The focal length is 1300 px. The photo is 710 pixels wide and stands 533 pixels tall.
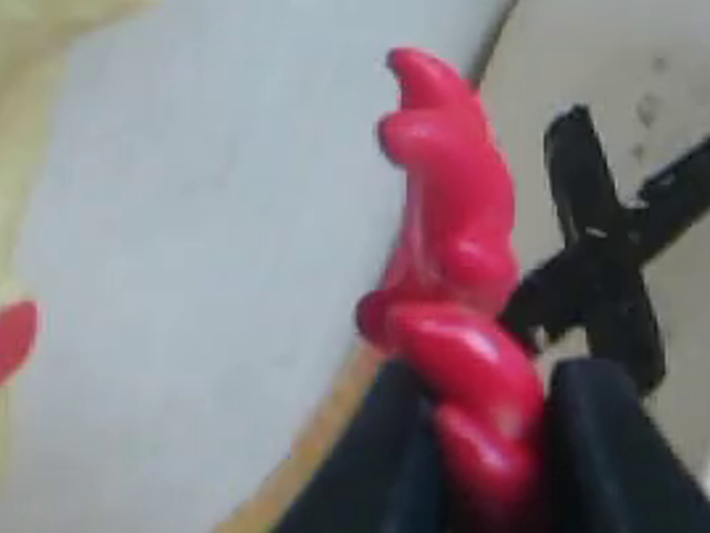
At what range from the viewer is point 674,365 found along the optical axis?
20.3cm

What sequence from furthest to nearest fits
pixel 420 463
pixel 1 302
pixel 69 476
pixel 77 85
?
pixel 69 476
pixel 77 85
pixel 1 302
pixel 420 463

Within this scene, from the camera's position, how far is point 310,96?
9.50 inches

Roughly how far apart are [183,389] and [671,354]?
0.093m

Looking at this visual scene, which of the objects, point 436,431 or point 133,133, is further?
point 133,133

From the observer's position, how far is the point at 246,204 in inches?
9.54

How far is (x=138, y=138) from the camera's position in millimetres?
225

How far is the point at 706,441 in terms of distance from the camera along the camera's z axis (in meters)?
0.196

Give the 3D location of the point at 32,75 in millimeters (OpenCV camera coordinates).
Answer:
(-41, -24, 169)

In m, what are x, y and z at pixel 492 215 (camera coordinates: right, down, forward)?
(0.015, -0.006, 0.143)

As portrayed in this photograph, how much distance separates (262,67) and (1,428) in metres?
0.078

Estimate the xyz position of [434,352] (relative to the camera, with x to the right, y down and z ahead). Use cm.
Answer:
(0.7, 0.7, 11.1)

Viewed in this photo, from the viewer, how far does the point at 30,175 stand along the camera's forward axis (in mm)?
177

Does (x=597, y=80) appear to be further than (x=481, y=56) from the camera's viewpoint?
No

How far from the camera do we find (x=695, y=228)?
205mm

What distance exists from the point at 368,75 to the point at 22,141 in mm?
89

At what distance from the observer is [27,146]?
0.570 ft

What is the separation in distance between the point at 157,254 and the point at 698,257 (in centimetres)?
9.4

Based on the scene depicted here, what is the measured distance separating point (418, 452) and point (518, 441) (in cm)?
1.1

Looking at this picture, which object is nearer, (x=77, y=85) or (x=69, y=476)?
(x=77, y=85)

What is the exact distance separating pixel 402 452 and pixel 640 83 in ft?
0.454

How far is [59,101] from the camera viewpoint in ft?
0.702

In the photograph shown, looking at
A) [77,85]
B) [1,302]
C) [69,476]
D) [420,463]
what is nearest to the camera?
[420,463]
